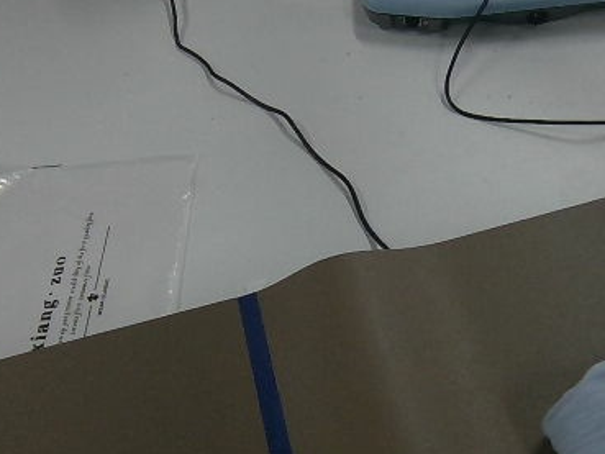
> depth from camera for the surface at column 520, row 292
approx. 367 millimetres
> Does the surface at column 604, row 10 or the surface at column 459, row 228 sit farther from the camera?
the surface at column 604, row 10
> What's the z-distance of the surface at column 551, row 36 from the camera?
approx. 660 millimetres
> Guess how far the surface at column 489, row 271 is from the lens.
approx. 378 millimetres
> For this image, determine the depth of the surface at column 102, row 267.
approx. 562 millimetres
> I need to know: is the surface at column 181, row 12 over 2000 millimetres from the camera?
no
